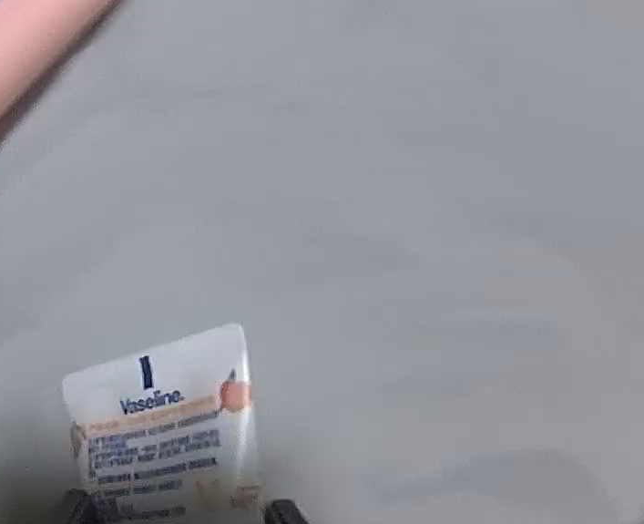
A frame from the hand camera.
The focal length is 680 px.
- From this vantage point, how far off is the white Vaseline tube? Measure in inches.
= 4.6
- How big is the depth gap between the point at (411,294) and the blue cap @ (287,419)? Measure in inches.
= Not in the image.
